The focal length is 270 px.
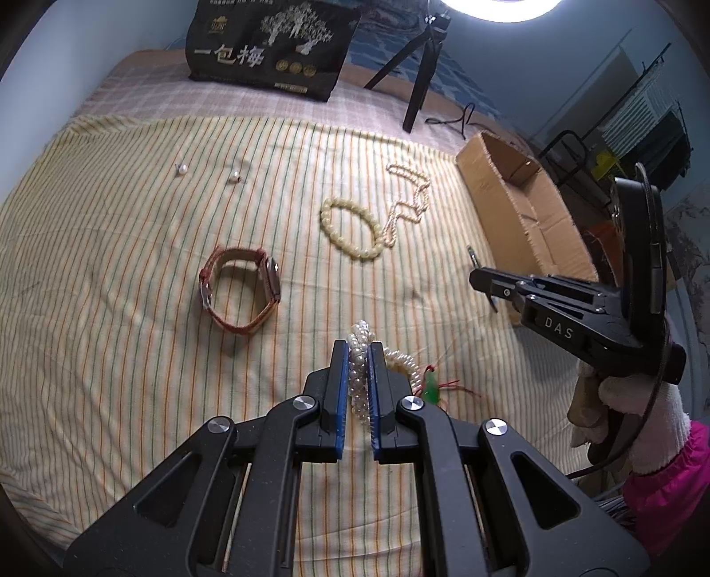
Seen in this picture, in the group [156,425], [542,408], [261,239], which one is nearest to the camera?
[156,425]

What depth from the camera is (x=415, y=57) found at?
2.229 ft

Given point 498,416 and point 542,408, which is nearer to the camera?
point 498,416

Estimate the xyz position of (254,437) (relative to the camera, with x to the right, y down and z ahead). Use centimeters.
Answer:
(-2.9, 4.6, 6.6)

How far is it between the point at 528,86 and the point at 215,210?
7.060 feet

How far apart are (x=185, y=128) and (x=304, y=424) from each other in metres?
0.31

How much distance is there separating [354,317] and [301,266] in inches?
2.24

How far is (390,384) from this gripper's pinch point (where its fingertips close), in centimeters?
4.1

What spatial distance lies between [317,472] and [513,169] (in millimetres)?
476

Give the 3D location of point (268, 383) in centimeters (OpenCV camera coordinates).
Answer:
(-5.8, 6.9, 16.7)

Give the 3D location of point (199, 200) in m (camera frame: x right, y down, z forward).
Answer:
(-0.134, -0.068, 0.201)

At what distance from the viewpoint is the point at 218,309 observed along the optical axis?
6.84 inches

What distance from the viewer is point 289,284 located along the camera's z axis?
0.20m

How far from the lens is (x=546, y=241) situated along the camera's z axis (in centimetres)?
35.7

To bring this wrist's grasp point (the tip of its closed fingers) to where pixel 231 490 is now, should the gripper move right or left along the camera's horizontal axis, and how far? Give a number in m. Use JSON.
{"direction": "left", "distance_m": 0.033}

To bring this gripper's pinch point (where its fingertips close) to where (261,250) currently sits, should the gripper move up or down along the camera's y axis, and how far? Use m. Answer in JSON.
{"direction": "up", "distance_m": 0.055}

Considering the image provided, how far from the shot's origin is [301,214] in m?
0.23

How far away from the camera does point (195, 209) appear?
196 millimetres

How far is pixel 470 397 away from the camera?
209 mm

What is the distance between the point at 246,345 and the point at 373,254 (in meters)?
0.13

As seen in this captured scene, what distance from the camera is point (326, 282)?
0.21m

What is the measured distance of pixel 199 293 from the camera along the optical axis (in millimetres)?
173

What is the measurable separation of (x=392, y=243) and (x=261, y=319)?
0.448ft

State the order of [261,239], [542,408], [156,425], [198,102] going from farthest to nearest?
1. [198,102]
2. [542,408]
3. [261,239]
4. [156,425]

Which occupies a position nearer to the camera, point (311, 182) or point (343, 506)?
point (343, 506)

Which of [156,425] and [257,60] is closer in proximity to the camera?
[156,425]

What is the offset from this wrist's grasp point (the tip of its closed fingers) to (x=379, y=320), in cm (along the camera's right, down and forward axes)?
(1.9, -0.3, 8.1)
